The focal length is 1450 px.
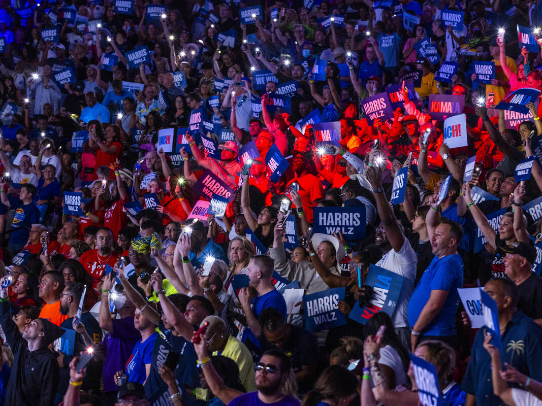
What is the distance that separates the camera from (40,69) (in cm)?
2775

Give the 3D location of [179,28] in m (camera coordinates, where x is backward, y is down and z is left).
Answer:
(-28.19, -3.41, 1.78)

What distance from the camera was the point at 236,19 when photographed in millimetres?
28308

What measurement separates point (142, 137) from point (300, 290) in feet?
38.5

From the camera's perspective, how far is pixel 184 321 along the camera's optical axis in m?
9.39

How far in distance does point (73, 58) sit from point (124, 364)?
18440mm

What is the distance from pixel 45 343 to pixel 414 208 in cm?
464

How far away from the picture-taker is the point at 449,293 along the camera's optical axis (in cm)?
934

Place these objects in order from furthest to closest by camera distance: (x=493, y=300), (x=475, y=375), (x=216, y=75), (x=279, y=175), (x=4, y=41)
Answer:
(x=4, y=41) → (x=216, y=75) → (x=279, y=175) → (x=475, y=375) → (x=493, y=300)

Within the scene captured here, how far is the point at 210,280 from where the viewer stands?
1139cm

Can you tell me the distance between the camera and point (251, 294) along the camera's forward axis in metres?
10.6

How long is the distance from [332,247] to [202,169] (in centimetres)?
703

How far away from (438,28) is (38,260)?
28.4ft

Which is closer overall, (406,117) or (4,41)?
(406,117)

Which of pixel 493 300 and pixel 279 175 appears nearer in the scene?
pixel 493 300

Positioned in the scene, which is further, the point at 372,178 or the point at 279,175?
the point at 279,175

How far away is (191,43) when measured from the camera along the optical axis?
27036 mm

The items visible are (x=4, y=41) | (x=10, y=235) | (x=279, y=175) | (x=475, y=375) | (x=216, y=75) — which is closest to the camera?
(x=475, y=375)

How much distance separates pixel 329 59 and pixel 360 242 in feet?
37.6

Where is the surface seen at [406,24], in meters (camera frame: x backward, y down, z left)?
(-24.10, -2.97, -2.25)

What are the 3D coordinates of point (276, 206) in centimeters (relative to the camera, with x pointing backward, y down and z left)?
(-1511, 3, -6)

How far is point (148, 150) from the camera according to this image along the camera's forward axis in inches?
861

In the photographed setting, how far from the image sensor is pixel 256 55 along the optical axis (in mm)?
24749
